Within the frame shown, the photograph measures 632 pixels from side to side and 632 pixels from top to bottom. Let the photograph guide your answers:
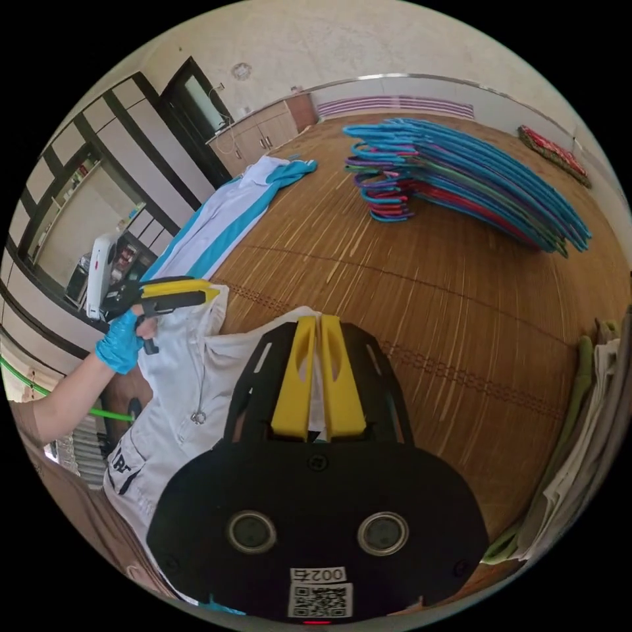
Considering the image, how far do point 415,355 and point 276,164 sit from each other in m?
0.909

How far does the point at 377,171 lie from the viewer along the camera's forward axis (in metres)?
0.237

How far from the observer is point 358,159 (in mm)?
235

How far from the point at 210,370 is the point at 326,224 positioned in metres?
0.394

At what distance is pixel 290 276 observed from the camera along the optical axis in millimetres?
352

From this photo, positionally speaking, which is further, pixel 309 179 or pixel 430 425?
pixel 309 179

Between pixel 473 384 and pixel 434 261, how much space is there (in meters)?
0.209

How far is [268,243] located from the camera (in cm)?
42.7

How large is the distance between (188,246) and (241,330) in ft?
1.893

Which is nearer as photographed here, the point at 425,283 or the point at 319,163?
the point at 425,283

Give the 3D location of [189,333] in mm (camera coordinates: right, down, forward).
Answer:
(-289, 34, 354)

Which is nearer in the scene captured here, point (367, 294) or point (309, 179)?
point (367, 294)

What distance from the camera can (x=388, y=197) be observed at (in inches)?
11.48

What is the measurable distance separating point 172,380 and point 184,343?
9.0 cm

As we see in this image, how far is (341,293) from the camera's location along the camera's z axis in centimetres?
30.2

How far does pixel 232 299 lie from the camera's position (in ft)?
1.233

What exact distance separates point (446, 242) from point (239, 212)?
2.171 ft

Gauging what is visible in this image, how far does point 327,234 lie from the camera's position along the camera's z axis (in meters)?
0.379

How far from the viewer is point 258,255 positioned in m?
0.418

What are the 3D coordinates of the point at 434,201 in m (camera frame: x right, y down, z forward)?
(0.268, -0.268, 0.322)

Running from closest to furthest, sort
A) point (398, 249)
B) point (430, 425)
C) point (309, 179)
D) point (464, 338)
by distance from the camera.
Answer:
point (430, 425), point (464, 338), point (398, 249), point (309, 179)

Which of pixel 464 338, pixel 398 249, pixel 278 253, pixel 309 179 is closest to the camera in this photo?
pixel 464 338

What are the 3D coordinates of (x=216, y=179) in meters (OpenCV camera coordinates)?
(-2.096, -2.866, 2.805)
